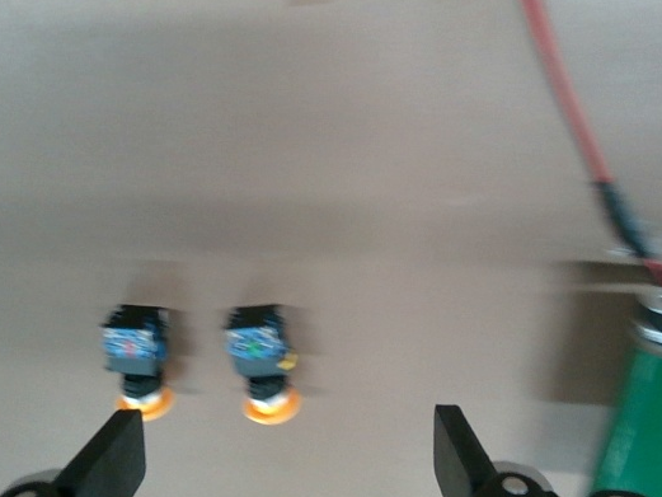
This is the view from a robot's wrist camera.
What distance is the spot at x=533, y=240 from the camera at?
Looks like 307 millimetres.
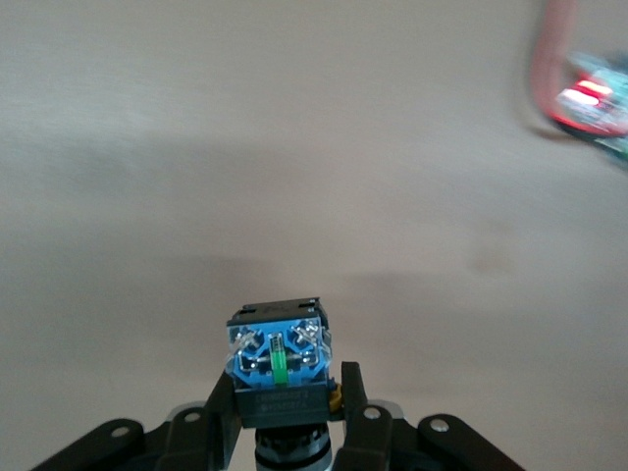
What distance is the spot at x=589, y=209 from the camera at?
Looks like 211 millimetres.
